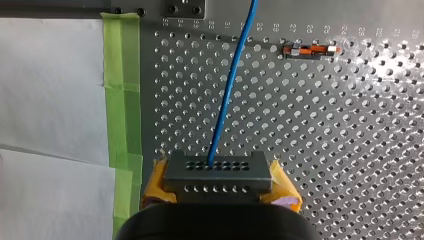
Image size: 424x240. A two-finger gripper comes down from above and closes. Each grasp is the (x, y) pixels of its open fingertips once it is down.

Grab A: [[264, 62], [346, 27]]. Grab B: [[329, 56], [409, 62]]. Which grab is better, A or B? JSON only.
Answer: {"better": "A", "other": "finger_hits_object"}

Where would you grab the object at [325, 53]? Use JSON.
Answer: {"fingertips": [[304, 68], [308, 29]]}

